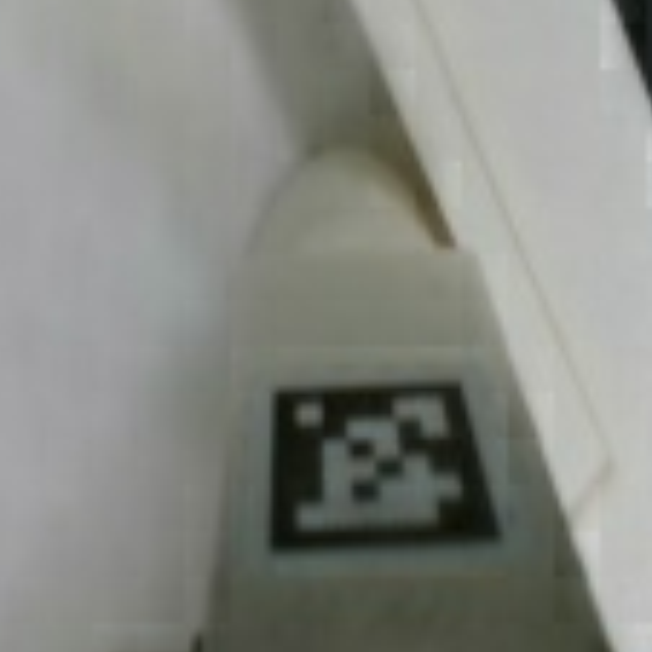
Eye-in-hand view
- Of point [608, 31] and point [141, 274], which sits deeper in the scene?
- point [141, 274]
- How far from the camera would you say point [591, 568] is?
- 13.9 centimetres
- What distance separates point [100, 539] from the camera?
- 16.0 centimetres
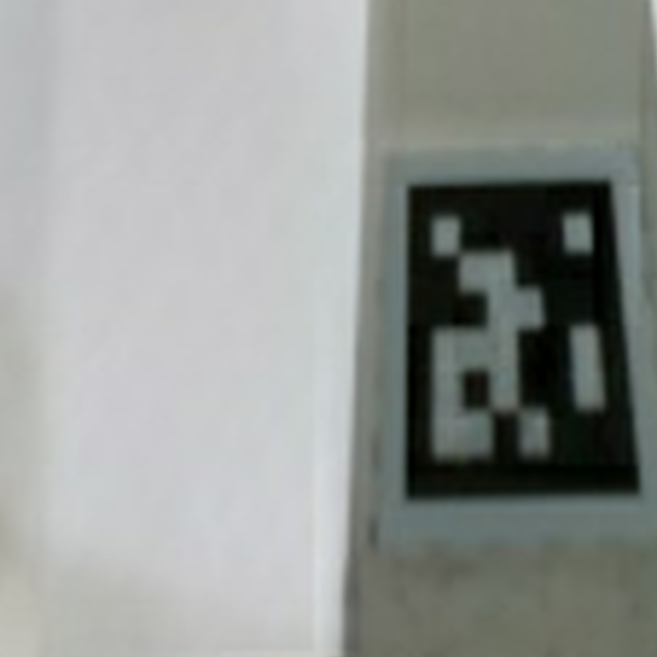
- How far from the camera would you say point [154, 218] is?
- 20.7 centimetres
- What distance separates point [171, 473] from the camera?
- 22.3 centimetres
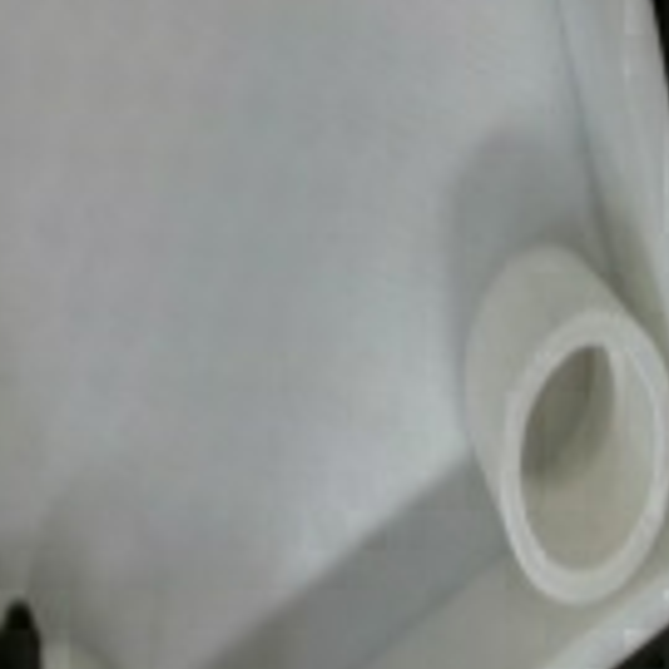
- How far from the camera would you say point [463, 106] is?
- 15.9 centimetres
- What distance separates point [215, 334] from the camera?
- 16.1 centimetres
